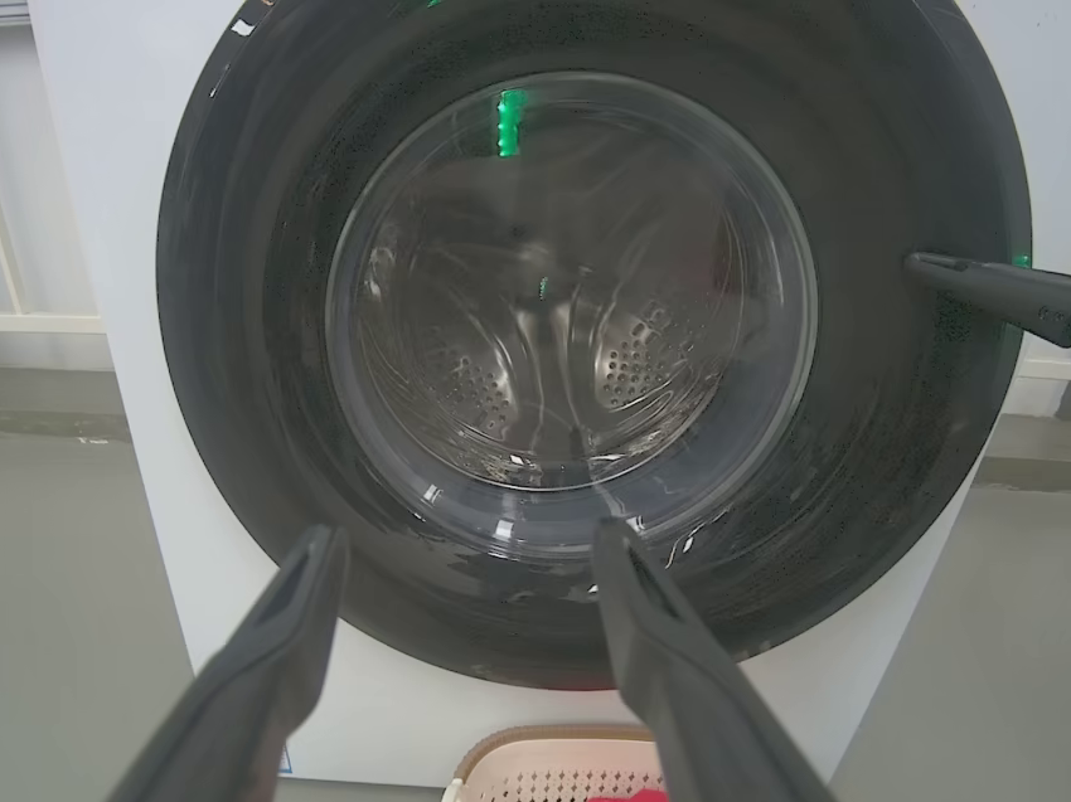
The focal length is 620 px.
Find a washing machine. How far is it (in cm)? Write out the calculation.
Pixel: (498, 234)
Edges: (124, 392), (1004, 392)
Apparent size = 1004 - 124 = 880 px
Physical size ~ 53.7 cm
Distance from the camera = focal length * physical size / apparent size = 620 * 53.7 / 880 = 37.8 cm
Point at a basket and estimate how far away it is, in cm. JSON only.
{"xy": [537, 769], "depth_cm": 50.8}
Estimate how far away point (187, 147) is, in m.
0.319
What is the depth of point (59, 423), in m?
1.182
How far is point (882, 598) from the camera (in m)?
0.448
